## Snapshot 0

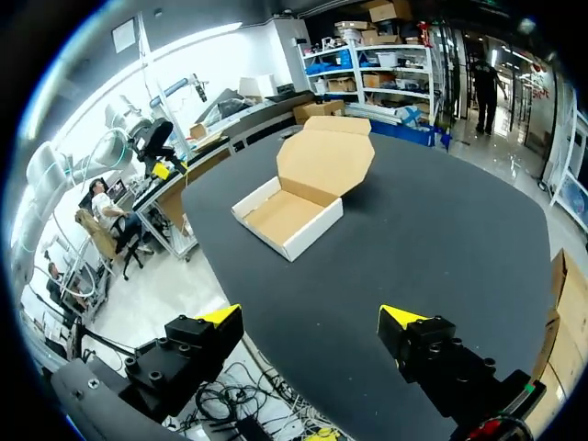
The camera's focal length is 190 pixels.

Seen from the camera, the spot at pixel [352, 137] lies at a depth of 35.4 cm.
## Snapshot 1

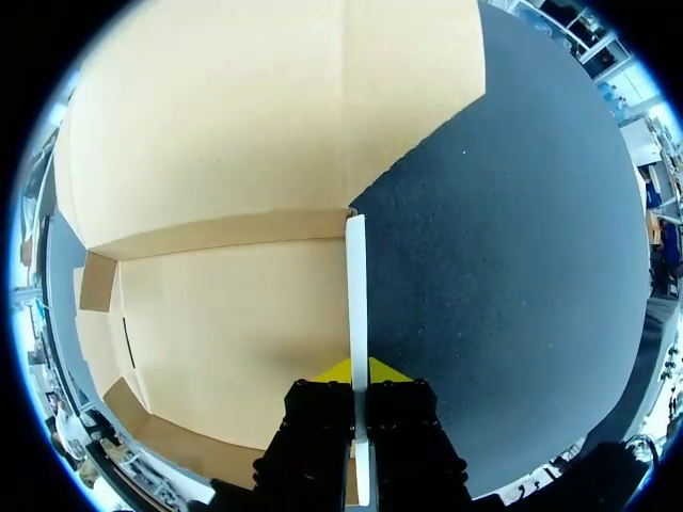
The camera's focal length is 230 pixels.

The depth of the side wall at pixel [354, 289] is 6.9 cm.
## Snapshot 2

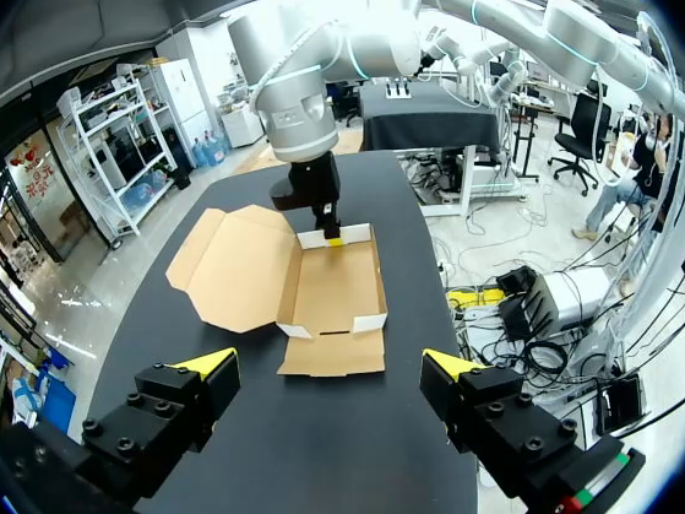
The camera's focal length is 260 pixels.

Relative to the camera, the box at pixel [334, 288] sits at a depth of 42.1 cm.
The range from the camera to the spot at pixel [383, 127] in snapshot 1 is 10.3 cm.
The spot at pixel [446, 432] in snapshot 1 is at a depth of 10.9 cm.
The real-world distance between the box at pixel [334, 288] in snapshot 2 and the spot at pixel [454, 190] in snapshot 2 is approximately 166.4 cm.
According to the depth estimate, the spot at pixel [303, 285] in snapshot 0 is 29.4 cm from the camera.
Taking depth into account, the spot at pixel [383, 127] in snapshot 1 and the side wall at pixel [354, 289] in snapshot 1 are 9.2 cm apart.
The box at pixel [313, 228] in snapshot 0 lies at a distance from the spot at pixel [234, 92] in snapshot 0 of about 335.7 cm.
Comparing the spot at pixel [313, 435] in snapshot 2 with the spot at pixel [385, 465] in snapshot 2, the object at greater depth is the spot at pixel [313, 435] in snapshot 2.
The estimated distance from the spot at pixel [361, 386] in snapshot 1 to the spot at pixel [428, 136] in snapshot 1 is 12.5 cm.
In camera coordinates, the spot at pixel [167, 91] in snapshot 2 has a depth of 263.7 cm.
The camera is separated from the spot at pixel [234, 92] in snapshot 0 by 238.4 cm.
